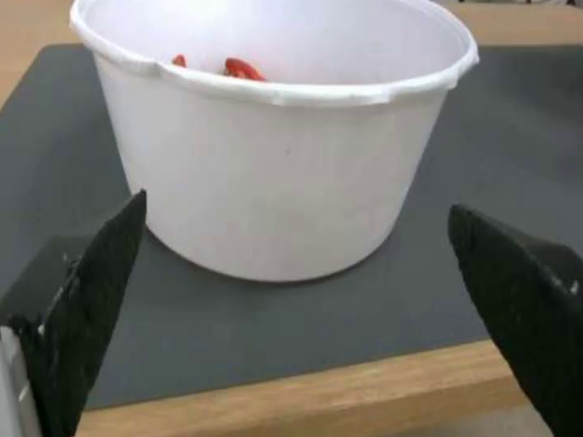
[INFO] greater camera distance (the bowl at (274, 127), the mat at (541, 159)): mat
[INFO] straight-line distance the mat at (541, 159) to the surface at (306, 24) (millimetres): 235
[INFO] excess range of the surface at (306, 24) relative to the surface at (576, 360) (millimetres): 275
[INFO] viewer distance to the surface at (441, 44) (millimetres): 271
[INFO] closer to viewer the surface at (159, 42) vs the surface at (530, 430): surface at (159, 42)
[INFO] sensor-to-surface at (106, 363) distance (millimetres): 178
